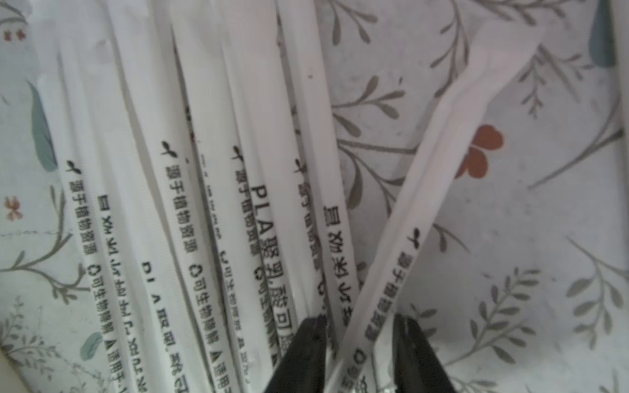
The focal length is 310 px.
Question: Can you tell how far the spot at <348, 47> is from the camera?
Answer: 8.5 cm

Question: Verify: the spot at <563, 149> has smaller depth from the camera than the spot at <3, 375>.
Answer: yes

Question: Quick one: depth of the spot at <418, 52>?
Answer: 7.9 cm

